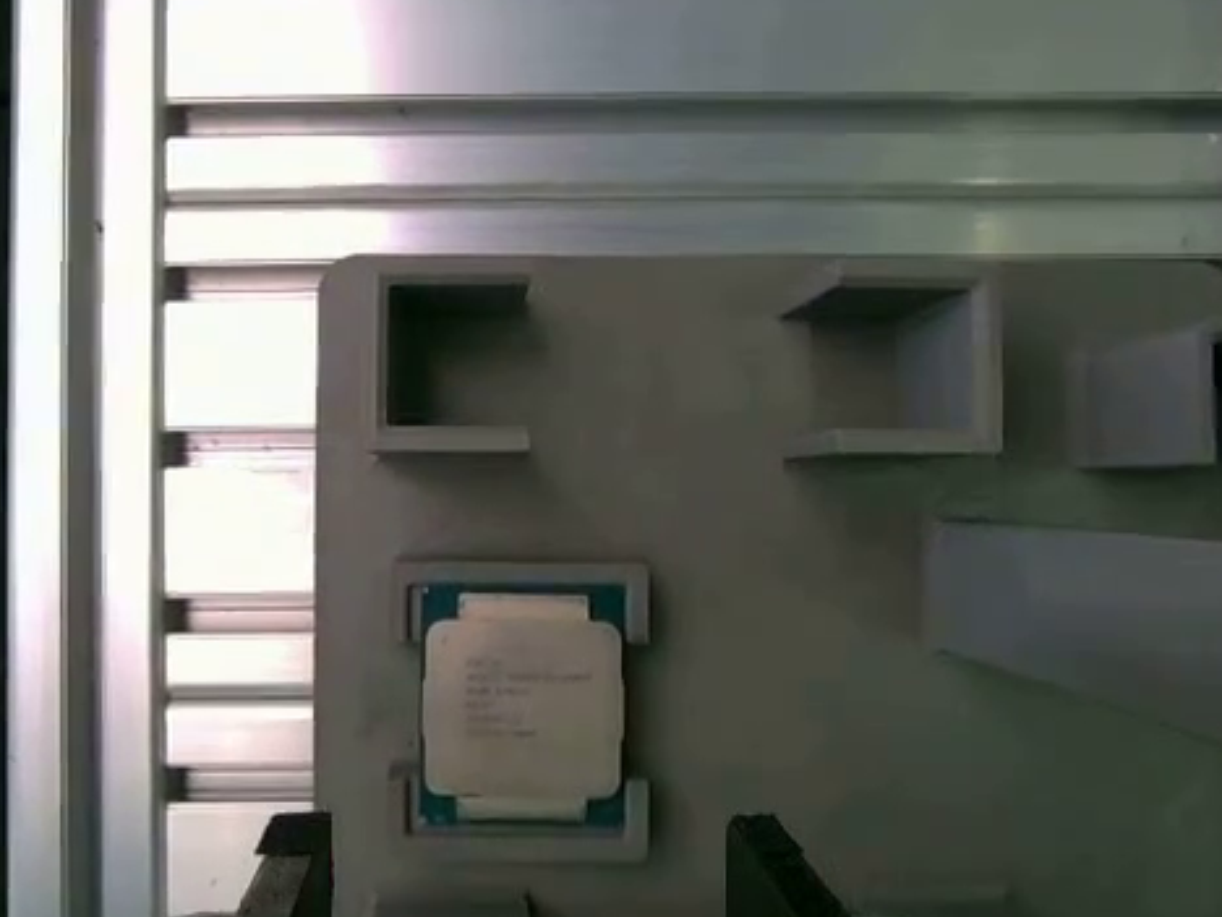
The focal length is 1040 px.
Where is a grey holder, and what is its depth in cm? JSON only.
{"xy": [902, 330], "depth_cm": 23.6}
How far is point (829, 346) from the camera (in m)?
0.24
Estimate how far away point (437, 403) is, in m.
0.24
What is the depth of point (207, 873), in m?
0.24
